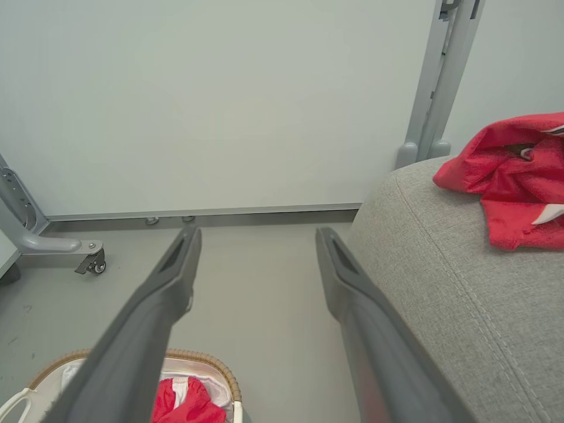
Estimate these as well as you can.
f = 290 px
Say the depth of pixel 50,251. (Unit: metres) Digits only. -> 0.635
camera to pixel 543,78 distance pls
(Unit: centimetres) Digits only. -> 58.9
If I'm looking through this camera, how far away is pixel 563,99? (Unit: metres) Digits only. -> 0.616
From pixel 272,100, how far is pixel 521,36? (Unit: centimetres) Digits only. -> 46.3
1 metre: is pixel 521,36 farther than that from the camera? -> No
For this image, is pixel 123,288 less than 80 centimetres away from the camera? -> Yes
